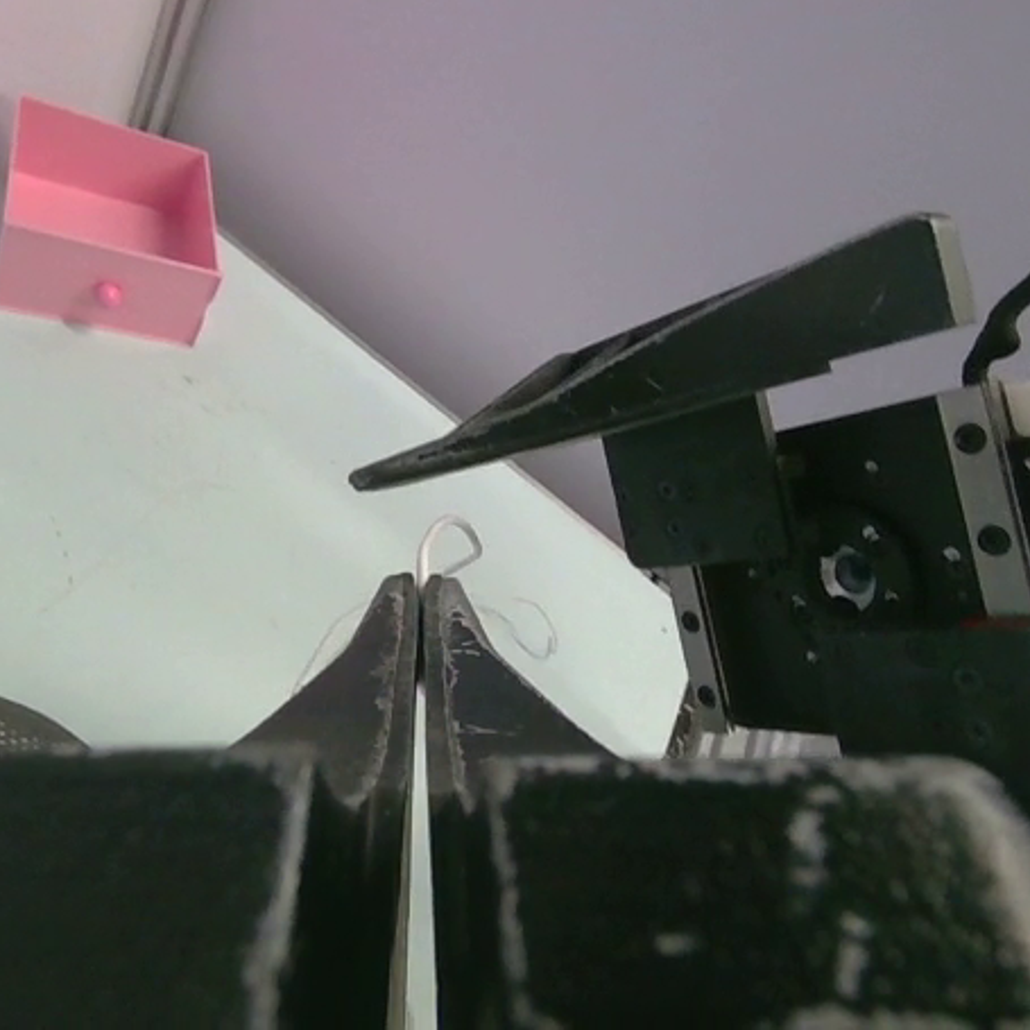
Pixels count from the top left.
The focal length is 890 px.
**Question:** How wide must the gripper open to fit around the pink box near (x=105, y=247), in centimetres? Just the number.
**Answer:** 16.8

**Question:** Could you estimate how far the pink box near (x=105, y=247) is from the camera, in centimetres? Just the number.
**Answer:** 61.5

